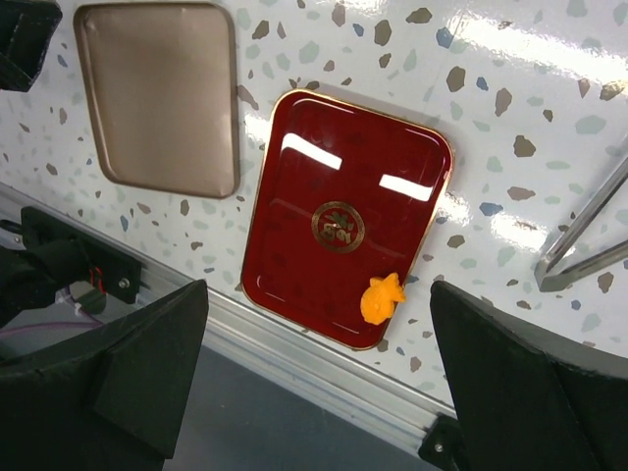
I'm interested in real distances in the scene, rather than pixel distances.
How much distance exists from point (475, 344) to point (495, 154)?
257 mm

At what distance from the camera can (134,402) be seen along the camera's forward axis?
0.296ft

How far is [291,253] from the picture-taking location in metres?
0.417

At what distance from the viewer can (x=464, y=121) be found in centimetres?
31.8

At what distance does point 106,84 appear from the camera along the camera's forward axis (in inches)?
16.48

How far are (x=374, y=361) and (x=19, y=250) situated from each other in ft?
1.422

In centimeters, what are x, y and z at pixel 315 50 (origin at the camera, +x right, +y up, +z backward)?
(-0.6, 16.7, -33.6)

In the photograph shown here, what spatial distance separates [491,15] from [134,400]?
0.332 meters

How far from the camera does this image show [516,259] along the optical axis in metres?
0.344

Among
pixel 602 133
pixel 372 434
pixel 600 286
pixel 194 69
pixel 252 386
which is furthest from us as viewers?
pixel 252 386

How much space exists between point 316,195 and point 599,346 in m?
0.296

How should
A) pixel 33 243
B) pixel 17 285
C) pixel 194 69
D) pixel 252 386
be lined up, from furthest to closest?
pixel 33 243, pixel 252 386, pixel 17 285, pixel 194 69

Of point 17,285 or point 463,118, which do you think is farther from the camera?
point 17,285

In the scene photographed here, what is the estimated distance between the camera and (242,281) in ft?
1.422

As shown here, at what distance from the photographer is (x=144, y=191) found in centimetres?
45.9

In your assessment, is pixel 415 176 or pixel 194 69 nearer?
pixel 415 176

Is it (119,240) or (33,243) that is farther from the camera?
(33,243)

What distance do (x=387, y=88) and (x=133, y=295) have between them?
41.5 cm

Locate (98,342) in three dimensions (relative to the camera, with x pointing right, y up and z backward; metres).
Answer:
(-0.049, -0.022, -0.084)

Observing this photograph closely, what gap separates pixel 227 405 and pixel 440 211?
0.402m

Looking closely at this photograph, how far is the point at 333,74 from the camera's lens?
33.8cm

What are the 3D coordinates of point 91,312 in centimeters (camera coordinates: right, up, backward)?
(-34.2, -10.6, -56.8)

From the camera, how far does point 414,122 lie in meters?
0.315
